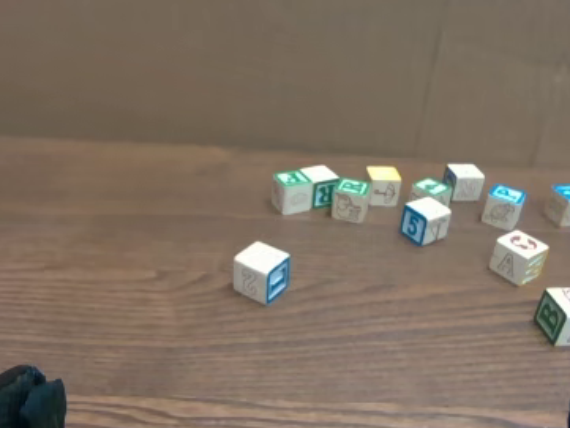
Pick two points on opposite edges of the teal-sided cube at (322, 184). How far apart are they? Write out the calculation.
Actual size ≈ 3.8 cm
Opposite edges: (317, 167), (329, 204)
Apparent size = √((329 − 317)² + (204 − 167)²) = 39 px
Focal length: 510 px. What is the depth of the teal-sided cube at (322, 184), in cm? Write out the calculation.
Depth = focal length × actual size ÷ apparent size = 510 × 3.8 ÷ 39 = 49.7 cm
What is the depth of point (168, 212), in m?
0.476
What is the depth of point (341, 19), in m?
0.556
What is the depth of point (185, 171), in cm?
55.5
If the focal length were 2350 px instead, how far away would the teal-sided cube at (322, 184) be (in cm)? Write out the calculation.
Depth = focal length × actual size ÷ apparent size = 2350 × 3.8 ÷ 39 = 229.0 cm
